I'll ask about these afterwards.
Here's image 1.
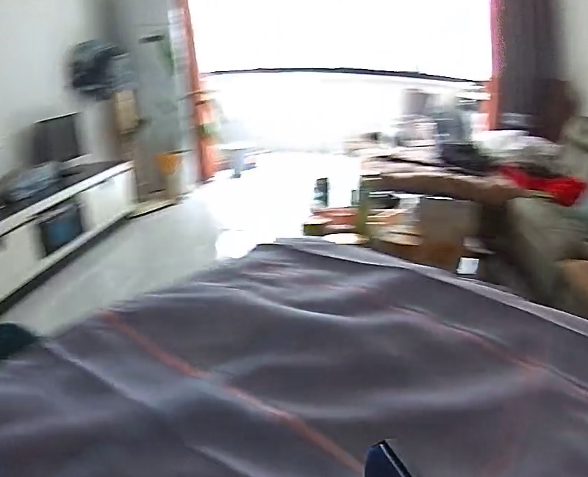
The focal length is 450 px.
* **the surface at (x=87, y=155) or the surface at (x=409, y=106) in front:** surface at (x=87, y=155)
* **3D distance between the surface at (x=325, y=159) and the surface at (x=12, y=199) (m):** 3.13
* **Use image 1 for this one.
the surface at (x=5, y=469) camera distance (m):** 0.17
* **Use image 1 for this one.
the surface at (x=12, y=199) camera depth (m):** 1.95
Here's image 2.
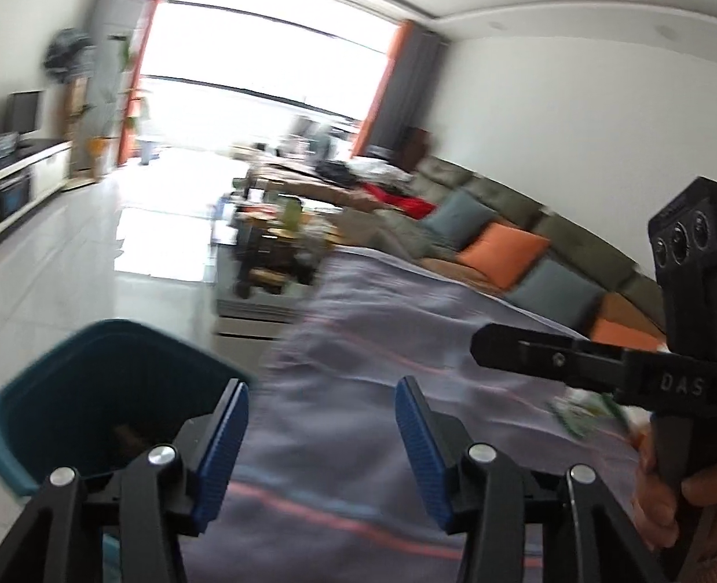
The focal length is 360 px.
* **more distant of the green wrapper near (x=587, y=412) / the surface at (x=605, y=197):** surface at (x=605, y=197)
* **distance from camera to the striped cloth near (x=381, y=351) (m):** 0.29
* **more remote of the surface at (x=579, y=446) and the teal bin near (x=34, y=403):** surface at (x=579, y=446)
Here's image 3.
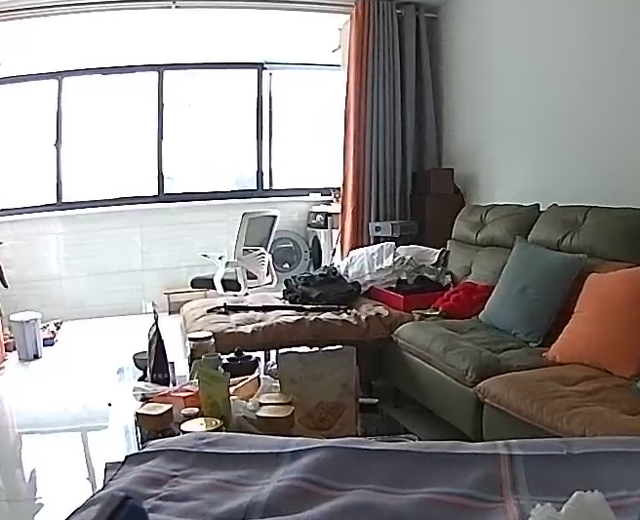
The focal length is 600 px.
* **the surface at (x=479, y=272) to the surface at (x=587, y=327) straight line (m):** 0.95
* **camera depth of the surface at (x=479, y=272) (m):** 2.73
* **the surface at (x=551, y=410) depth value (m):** 1.37
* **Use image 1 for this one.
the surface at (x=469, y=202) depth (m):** 1.09
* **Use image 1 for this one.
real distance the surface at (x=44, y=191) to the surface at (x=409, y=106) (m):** 2.88
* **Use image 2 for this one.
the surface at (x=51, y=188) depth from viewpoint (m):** 1.66
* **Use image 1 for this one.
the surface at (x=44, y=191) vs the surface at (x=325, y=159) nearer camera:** surface at (x=44, y=191)
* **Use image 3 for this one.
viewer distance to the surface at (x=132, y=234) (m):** 4.49
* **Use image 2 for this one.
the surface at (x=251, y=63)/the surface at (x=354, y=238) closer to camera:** surface at (x=354, y=238)
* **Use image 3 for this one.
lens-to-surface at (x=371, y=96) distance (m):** 3.81
